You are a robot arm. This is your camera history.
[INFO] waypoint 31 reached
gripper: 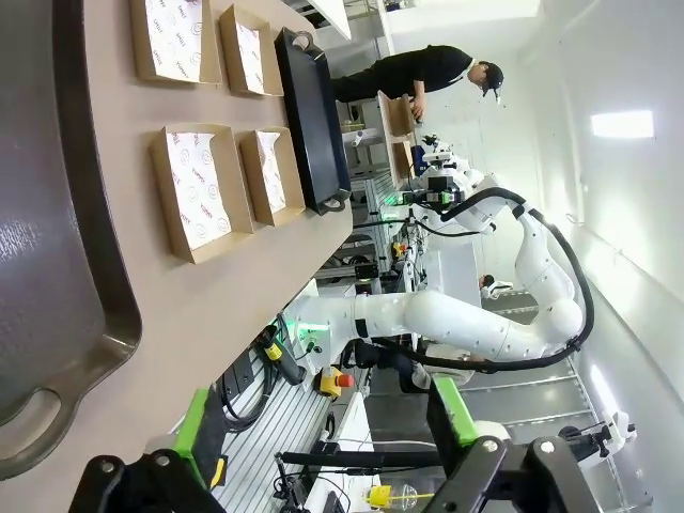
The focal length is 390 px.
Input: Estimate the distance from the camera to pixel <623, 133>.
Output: Approx. 2.41 meters.
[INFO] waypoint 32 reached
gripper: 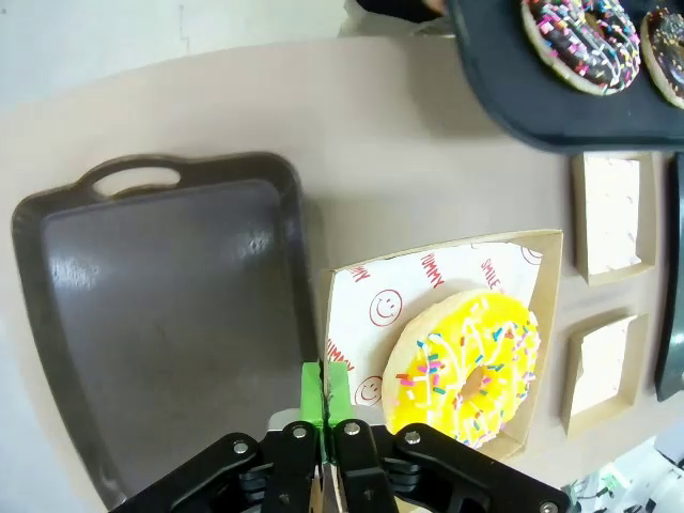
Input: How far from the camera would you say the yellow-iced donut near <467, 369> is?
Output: Approx. 0.16 meters.
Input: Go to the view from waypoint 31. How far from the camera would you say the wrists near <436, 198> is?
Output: Approx. 0.96 meters.
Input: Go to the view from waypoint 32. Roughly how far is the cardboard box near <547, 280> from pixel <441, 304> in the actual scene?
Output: Approx. 0.07 meters.
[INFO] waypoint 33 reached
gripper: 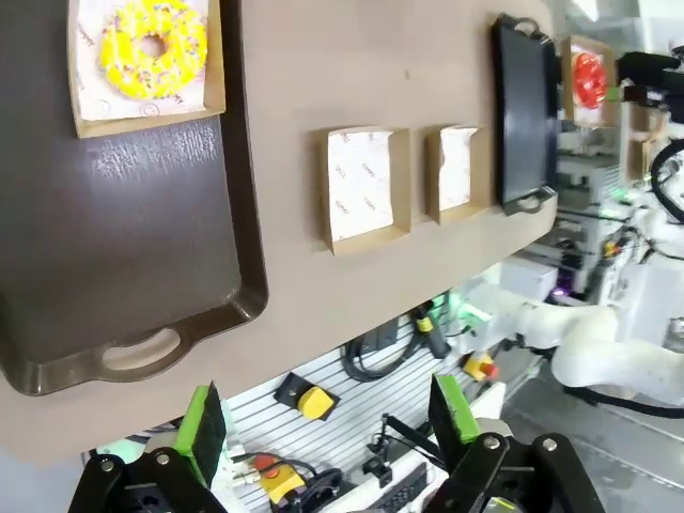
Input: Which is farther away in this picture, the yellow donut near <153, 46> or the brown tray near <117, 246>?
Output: The brown tray.
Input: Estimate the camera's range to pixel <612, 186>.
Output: Approx. 2.02 meters.
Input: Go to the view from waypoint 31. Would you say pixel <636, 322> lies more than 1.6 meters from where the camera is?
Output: Yes.
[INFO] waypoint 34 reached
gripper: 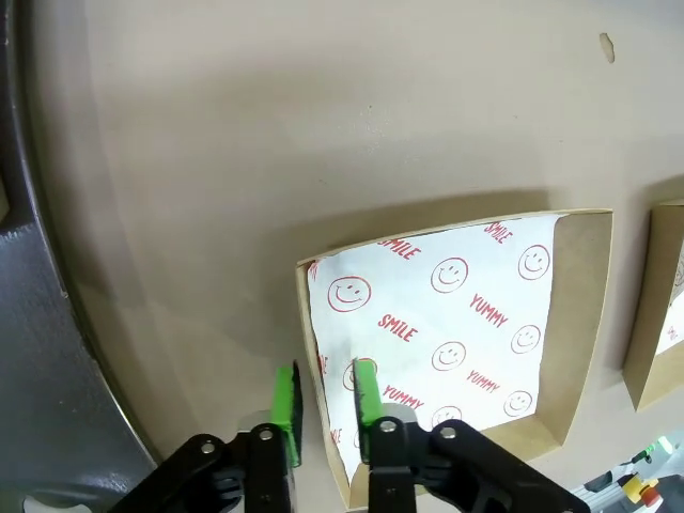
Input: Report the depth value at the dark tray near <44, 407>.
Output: Approx. 0.17 meters.
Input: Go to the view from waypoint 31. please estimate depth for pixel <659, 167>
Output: Approx. 2.00 meters.
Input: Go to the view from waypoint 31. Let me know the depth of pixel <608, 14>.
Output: Approx. 2.07 meters.
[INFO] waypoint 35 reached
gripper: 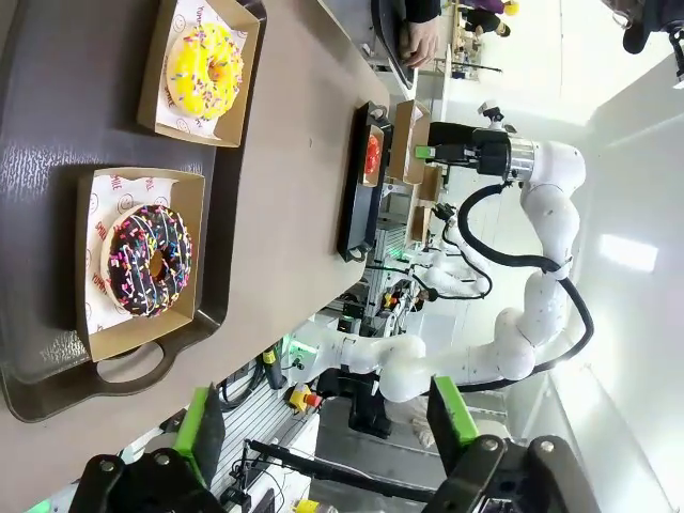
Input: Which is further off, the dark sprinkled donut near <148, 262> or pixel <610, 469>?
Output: Pixel <610, 469>.
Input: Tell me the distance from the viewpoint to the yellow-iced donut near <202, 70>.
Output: Approx. 0.29 meters.
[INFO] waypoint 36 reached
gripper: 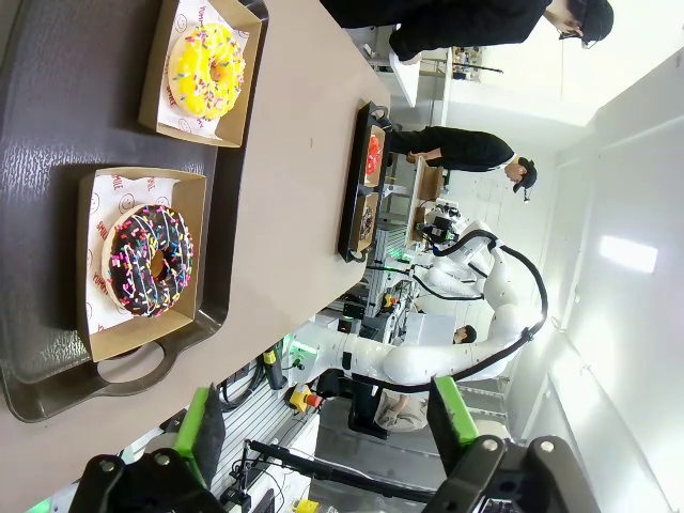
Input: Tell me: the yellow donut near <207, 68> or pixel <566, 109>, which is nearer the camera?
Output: The yellow donut near <207, 68>.
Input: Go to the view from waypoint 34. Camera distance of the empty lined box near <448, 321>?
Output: Approx. 0.18 meters.
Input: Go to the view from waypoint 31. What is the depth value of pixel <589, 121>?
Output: Approx. 2.97 meters.
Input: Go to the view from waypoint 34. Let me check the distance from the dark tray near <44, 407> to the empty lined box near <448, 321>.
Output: Approx. 0.23 meters.
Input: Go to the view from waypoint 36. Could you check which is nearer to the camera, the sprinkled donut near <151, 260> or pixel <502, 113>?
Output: The sprinkled donut near <151, 260>.
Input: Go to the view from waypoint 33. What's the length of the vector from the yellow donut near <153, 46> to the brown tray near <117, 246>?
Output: Approx. 0.18 meters.
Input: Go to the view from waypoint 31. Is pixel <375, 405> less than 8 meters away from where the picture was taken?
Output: Yes.
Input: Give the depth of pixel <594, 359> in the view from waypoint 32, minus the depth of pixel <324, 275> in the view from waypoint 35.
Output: -0.48 meters.
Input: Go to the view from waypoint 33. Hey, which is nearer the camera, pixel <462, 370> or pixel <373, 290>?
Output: Pixel <373, 290>.
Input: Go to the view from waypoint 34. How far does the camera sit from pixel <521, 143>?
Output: Approx. 0.15 meters.
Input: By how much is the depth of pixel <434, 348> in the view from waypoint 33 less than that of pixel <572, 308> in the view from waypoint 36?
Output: 2.72 meters.
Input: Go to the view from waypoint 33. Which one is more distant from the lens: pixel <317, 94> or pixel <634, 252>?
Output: Pixel <634, 252>.
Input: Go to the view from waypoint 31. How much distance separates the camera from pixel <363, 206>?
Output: Approx. 2.56 meters.
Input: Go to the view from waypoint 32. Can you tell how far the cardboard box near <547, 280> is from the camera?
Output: Approx. 0.18 meters.
